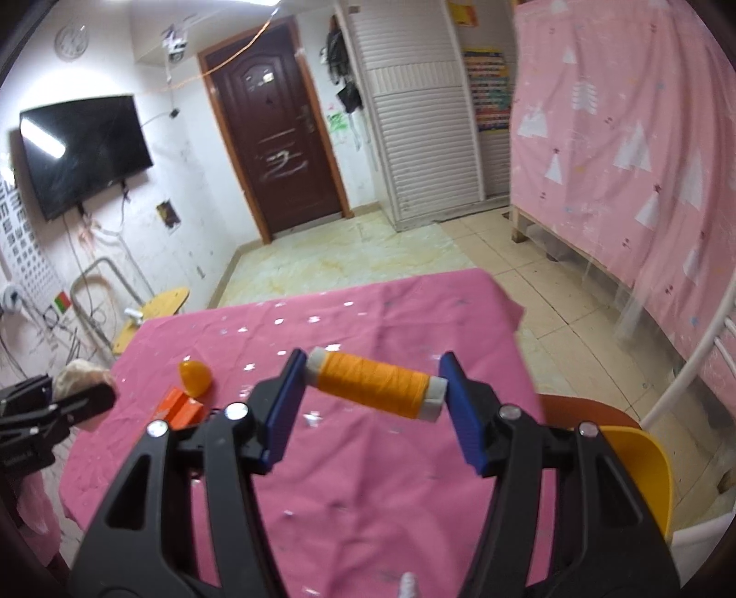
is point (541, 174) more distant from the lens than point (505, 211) nope
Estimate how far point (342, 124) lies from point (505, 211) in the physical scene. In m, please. 1.55
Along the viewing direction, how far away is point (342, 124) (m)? 2.14
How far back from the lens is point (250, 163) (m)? 2.22
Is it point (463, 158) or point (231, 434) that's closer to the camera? point (231, 434)
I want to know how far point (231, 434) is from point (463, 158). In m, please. 2.20
